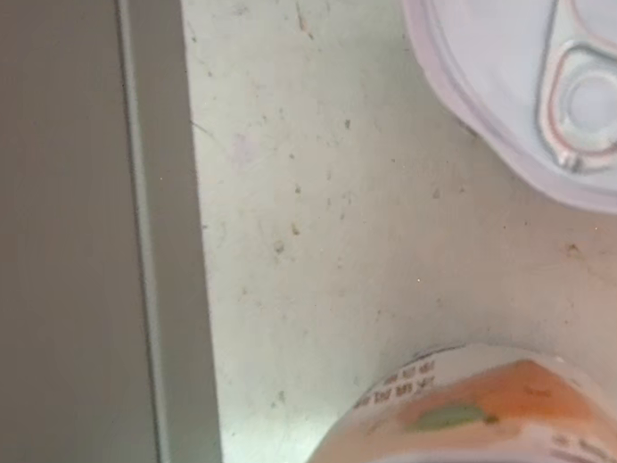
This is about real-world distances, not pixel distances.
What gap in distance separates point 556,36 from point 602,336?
8.0 centimetres

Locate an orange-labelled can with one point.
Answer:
(481, 424)

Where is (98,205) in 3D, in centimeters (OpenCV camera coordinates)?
(-4.4, -0.5, 14.9)

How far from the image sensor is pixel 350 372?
0.512ft

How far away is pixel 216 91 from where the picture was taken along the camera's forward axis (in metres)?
0.168

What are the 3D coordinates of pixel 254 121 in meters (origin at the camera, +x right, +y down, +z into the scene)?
(-0.012, -0.026, 0.164)

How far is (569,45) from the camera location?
7.6cm

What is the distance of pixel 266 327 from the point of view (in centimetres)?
16.5

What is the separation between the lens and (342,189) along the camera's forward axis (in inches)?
6.09

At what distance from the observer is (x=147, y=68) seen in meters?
0.163

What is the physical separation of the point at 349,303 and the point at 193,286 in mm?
41

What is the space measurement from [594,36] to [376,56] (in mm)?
79

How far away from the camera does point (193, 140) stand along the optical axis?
0.171 meters

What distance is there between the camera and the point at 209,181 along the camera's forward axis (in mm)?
170

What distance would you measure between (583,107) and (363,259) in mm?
84
